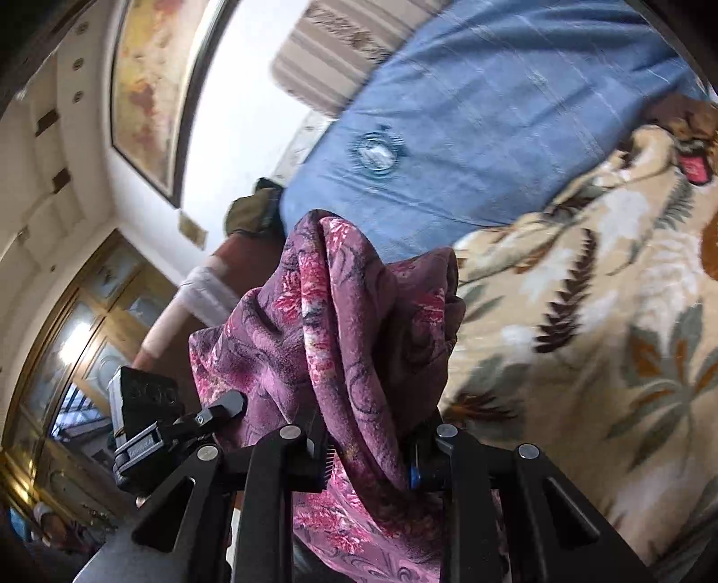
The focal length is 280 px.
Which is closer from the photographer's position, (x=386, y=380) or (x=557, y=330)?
(x=386, y=380)

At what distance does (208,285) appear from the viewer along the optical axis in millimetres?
849

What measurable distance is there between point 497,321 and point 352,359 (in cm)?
32.6

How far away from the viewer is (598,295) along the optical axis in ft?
0.724

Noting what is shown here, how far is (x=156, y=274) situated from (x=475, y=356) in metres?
3.265

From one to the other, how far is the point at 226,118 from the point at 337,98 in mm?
674

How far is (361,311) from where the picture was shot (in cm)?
8.0

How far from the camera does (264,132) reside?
914mm

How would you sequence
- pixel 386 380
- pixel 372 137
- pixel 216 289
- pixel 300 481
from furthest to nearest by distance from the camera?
pixel 216 289, pixel 372 137, pixel 386 380, pixel 300 481

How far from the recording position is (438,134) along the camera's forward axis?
0.455m

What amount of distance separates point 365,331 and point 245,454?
0.053 metres

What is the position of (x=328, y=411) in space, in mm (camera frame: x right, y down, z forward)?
(-11, 32, 80)

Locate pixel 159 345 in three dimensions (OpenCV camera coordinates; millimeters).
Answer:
(-646, 124, 693)

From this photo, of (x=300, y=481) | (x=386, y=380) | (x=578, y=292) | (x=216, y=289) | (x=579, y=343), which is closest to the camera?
(x=300, y=481)

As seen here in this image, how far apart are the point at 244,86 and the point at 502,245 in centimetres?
109.2

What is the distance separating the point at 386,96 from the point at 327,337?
23.89 inches

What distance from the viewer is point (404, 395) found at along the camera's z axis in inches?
3.54

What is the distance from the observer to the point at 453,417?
0.295 meters

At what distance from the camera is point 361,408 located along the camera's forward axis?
0.075 m

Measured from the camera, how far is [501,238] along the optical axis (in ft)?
1.449

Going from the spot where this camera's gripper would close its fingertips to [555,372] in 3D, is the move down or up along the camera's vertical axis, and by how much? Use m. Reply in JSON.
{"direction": "down", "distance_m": 0.030}

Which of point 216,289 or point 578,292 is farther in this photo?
point 216,289

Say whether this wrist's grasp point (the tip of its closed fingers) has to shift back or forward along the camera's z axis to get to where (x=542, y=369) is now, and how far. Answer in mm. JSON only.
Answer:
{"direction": "forward", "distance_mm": 111}

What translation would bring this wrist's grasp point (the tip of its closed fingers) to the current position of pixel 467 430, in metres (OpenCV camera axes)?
(0.114, 0.100, 0.138)

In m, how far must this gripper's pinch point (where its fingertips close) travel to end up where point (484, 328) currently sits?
0.283

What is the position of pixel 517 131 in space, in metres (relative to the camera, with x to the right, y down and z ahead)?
(0.270, -0.308, 0.355)

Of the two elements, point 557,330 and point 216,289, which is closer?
point 557,330
